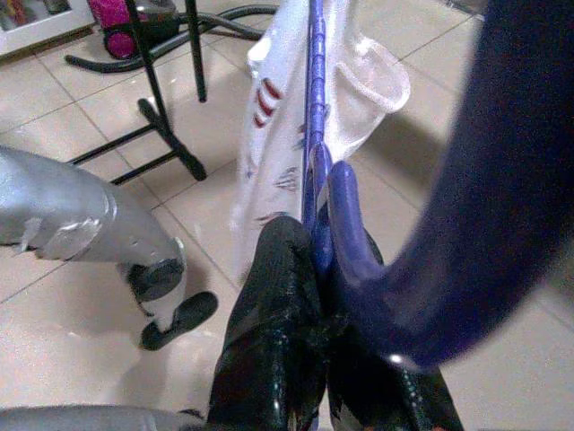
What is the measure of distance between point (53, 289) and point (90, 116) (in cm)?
57.6

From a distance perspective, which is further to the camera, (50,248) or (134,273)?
(134,273)

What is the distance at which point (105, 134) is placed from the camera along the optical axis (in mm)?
1093

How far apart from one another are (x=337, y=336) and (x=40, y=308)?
3.167 ft

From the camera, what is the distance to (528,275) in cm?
5.2

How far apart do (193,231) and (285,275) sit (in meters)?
0.883

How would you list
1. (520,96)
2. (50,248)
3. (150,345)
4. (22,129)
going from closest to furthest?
1. (520,96)
2. (50,248)
3. (150,345)
4. (22,129)

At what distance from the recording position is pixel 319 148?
0.112m

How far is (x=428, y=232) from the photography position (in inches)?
2.29

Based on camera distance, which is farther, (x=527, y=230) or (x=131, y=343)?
(x=131, y=343)

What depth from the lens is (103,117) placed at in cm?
113.4

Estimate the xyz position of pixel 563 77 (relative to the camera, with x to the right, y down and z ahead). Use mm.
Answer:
(36, -18, 45)

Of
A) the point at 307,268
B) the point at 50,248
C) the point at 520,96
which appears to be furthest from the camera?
the point at 50,248

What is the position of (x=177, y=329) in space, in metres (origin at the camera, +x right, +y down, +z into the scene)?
(-0.228, 0.240, 0.756)

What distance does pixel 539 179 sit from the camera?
0.048 m

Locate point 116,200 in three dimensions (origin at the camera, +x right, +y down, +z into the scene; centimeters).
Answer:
(-18.9, -1.6, 40.0)

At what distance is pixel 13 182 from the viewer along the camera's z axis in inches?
12.04

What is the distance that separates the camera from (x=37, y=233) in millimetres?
332

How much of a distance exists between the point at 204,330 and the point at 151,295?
308 millimetres

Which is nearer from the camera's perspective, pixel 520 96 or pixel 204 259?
pixel 520 96

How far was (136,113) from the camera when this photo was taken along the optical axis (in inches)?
45.03

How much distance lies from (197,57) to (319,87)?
104.7 cm

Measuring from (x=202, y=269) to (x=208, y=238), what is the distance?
8.5 centimetres
